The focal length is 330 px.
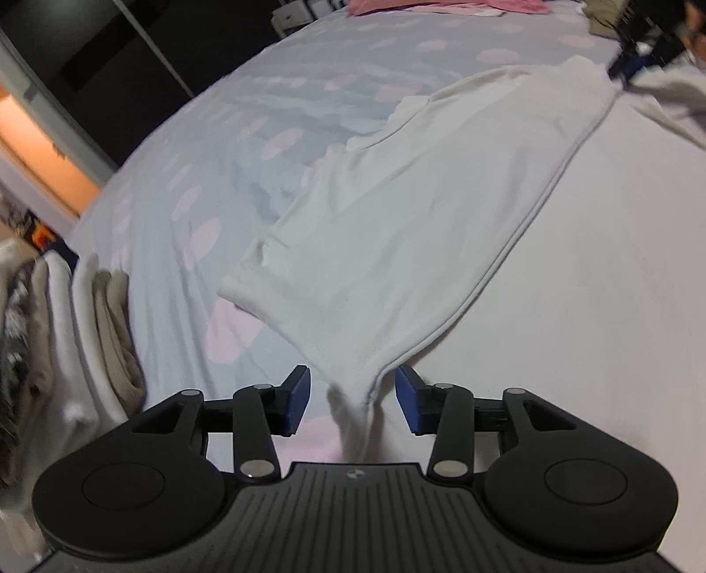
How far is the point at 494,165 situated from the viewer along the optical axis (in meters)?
0.242

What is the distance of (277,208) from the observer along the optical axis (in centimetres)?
33.0

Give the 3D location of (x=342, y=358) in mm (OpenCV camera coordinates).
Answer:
(-7, 41, 198)

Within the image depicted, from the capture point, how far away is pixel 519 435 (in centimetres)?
6.7

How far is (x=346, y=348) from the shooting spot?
201 mm

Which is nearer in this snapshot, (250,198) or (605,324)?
(605,324)

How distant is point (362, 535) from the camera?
0.043 metres

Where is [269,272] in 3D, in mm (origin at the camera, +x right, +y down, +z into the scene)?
(-70, -16, 265)

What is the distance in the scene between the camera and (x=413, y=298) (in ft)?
0.673

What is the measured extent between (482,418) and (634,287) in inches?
5.81

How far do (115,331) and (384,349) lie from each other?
312 mm

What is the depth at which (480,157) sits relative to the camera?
0.829 ft

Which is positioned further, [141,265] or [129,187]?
[129,187]

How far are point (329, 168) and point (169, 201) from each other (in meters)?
0.360

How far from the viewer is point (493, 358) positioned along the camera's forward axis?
0.544ft

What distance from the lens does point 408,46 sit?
1.607ft

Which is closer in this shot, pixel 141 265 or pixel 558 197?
pixel 558 197

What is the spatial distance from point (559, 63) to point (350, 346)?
18.22 inches

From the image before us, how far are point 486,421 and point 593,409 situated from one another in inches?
3.65

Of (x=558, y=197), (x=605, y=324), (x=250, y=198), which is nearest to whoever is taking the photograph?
(x=605, y=324)

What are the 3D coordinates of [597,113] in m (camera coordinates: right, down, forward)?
(0.251, -0.185, 0.228)

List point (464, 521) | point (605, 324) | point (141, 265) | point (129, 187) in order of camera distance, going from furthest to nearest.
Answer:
1. point (129, 187)
2. point (141, 265)
3. point (605, 324)
4. point (464, 521)

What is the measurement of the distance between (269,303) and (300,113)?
0.368m
